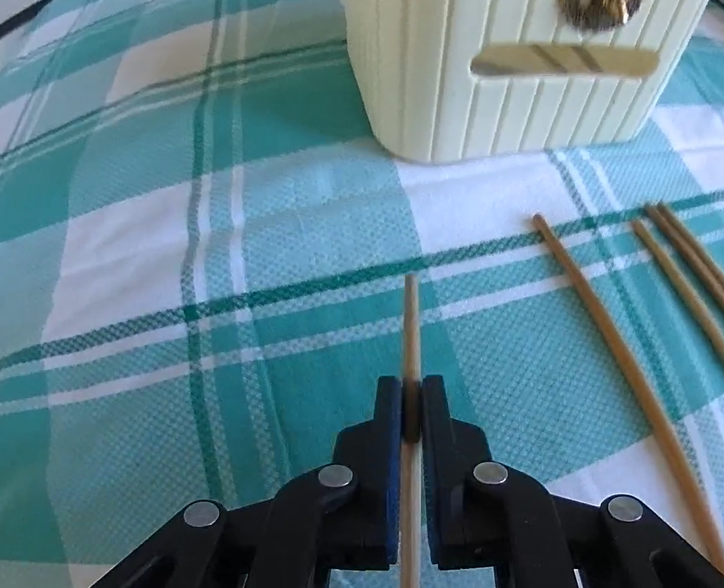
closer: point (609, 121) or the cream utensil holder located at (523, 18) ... cream utensil holder located at (523, 18)
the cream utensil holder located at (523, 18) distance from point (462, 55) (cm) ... 2.7
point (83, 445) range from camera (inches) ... 5.7
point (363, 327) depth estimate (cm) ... 16.3
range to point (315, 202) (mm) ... 189
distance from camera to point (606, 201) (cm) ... 18.2
